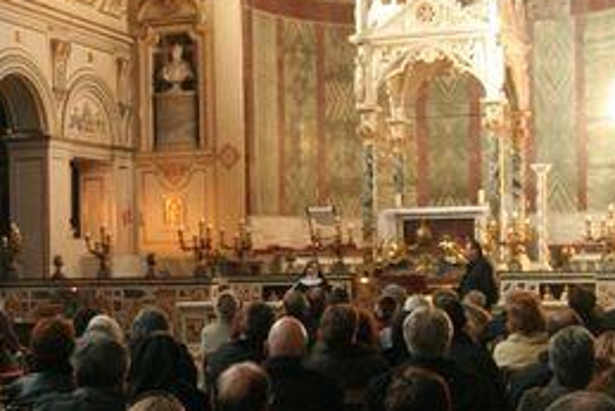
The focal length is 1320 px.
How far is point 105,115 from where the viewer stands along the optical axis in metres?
23.2

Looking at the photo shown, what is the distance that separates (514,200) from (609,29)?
15.8 ft

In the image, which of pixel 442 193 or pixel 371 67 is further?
pixel 442 193

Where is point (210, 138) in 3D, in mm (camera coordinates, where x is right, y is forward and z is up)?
(-1770, 23902, 1200)

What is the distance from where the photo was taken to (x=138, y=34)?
78.8ft

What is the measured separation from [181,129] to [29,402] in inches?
708

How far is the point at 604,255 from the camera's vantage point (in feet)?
69.2

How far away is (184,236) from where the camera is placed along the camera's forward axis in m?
23.6

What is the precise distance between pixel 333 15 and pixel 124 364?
20643 mm

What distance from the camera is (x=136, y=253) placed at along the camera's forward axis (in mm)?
23919

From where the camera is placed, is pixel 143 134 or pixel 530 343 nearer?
pixel 530 343

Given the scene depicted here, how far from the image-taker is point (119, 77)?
77.6ft

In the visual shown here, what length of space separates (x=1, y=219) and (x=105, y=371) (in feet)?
59.4

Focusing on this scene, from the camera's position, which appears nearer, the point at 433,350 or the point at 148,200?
the point at 433,350

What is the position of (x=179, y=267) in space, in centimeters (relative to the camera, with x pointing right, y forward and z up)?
(-229, 2336, -110)

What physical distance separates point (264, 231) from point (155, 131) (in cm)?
273

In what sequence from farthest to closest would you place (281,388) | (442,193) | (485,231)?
(442,193)
(485,231)
(281,388)

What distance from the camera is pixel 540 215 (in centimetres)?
2179

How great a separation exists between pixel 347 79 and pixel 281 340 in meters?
19.2

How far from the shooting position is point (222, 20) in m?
23.7

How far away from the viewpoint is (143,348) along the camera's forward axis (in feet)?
19.4

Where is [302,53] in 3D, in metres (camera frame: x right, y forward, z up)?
(-0.10, 25.19, 2.87)

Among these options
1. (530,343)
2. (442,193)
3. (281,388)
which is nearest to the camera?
(281,388)
